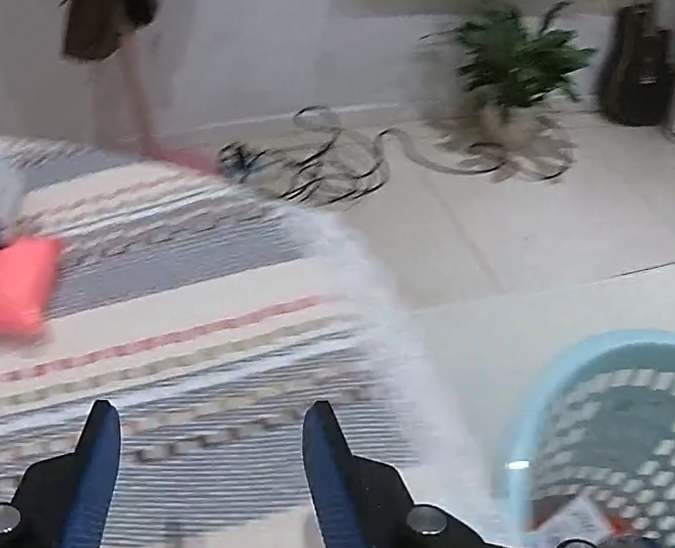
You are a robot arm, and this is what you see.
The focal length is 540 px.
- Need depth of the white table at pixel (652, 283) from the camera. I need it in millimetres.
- Approximately 751 mm.
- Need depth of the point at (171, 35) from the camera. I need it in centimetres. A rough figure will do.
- Approximately 149 cm.
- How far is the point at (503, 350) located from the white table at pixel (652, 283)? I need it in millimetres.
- Approximately 326 mm.
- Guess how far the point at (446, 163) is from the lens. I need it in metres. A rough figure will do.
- Approximately 1.69 m.
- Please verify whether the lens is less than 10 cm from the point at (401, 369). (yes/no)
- No.
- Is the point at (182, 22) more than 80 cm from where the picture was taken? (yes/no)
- Yes.
